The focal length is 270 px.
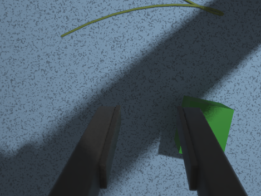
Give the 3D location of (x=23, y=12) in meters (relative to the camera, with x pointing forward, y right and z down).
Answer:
(0.363, -0.142, -0.114)

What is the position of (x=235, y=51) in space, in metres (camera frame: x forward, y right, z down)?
(0.354, 0.139, -0.061)

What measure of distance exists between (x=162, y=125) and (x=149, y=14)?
5.89 inches

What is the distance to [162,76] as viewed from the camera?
1.193ft

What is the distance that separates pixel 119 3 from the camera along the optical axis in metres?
0.35

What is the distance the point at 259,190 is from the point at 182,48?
21.9 cm

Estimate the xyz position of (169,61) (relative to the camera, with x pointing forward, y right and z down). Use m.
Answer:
(0.360, 0.053, -0.048)

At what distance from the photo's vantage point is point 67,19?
0.36 meters

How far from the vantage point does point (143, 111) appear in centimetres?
37.1

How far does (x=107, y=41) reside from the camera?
1.187 ft

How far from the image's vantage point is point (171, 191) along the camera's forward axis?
0.38 m

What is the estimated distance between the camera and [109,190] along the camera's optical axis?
38.7 centimetres

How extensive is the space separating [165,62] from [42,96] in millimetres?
172

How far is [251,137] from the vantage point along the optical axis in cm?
36.7

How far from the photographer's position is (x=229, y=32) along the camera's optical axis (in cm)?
35.1
